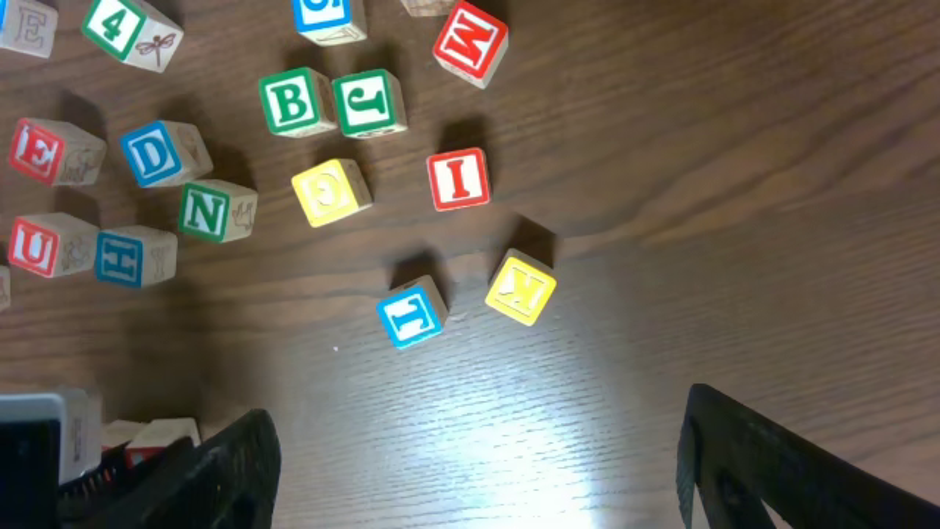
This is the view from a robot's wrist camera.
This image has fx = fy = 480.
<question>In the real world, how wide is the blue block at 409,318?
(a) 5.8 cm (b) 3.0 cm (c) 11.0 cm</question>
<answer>(b)</answer>
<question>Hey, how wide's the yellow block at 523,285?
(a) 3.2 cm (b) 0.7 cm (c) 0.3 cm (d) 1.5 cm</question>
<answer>(a)</answer>
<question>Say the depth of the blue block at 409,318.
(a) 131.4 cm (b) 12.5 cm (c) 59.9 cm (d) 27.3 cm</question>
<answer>(d)</answer>
